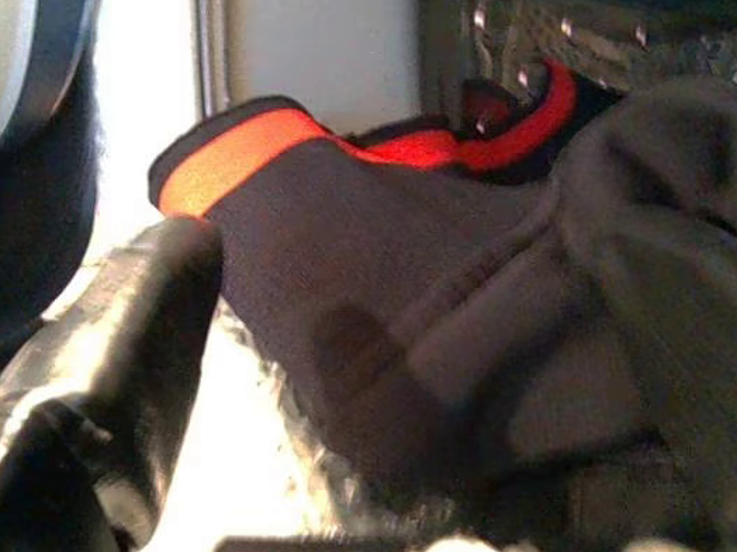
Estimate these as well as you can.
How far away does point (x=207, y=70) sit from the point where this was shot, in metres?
~0.169 metres
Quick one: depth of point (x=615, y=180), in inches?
~4.1 inches
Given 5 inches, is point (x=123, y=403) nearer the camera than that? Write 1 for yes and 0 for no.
1
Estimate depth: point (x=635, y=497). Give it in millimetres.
~100 millimetres
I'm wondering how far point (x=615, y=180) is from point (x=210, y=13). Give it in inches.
~5.1 inches
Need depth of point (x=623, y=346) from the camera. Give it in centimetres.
~9.7 centimetres
